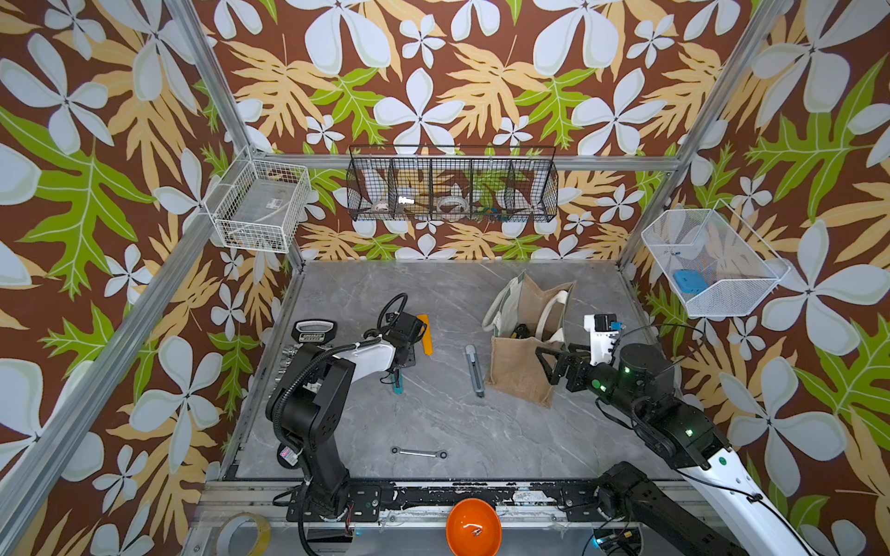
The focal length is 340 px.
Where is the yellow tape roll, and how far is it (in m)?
(223, 536), 0.686 m
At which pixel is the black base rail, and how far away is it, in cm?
(570, 501), 75.5 cm
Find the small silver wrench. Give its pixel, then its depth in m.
(441, 454), 0.821 m
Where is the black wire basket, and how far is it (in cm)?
(477, 184), 98.2 cm
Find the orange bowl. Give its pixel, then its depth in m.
(473, 527), 0.721 m
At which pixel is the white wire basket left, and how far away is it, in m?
(257, 205), 0.861 m
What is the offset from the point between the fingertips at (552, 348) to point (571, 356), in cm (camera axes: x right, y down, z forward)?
0.1, -0.1, -9.9
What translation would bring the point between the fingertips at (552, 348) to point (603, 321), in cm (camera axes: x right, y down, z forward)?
5.2, -6.3, -11.1
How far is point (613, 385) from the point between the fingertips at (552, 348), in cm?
14.8
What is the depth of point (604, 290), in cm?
115.4
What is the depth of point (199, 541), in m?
0.712
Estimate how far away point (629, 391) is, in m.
0.518
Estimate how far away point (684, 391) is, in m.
0.960
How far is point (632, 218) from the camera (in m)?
1.129
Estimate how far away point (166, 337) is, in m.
0.662
